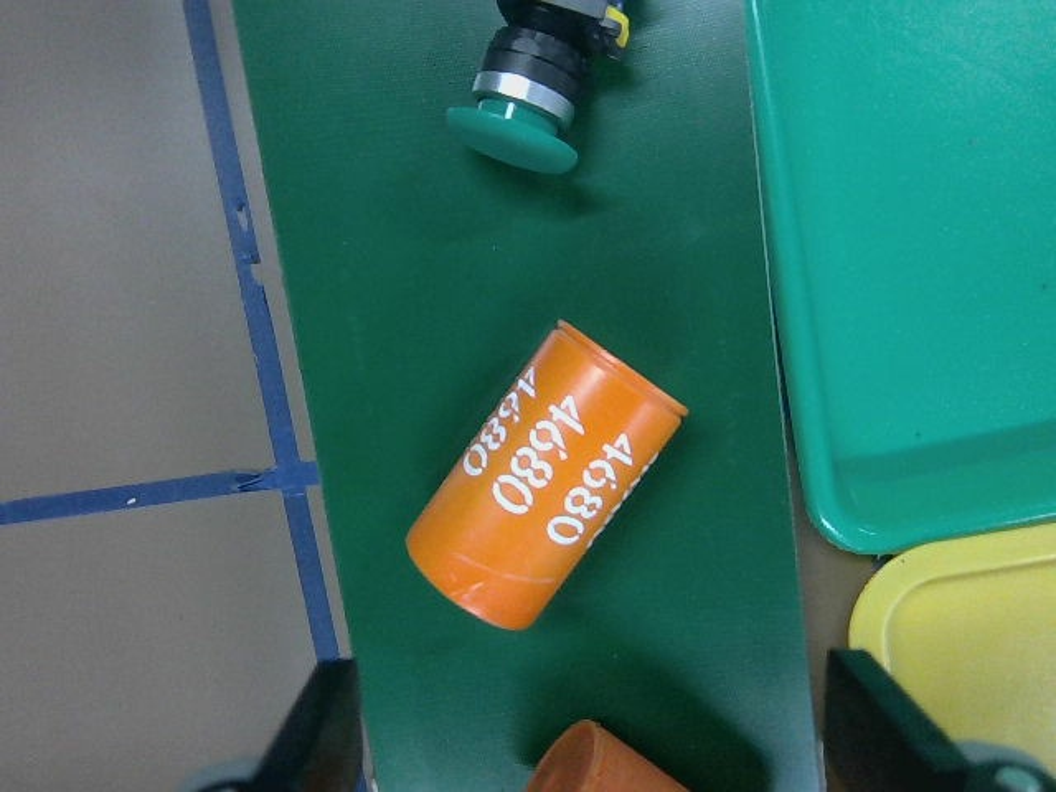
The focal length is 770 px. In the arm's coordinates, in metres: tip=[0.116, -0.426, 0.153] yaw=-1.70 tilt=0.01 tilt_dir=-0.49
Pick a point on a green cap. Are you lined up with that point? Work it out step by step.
Green cap: at (504, 131)
Spot straight below the gripper: (572, 579)
Offset right in the image ≈ -0.017 m
Offset up in the image ≈ 0.124 m
Image right, in the arm's axes = (cos(yaw), sin(yaw)) = (cos(-1.70), sin(-1.70)) = (-0.129, -0.992)
Image up, in the arm's axes = (-sin(yaw), cos(yaw)) = (0.992, -0.129)
Move = offset right · image right + offset up · image up = -0.017 · (-0.129, -0.992) + 0.124 · (0.992, -0.129) = (0.125, 0.001) m
Goal = tip + move = (0.116, -0.426) + (0.125, 0.001) = (0.241, -0.425) m
Length of the move = √(0.125² + 0.001²) = 0.125 m
Lined up (within 0.02 m)? 0.125 ≥ 0.02, so no
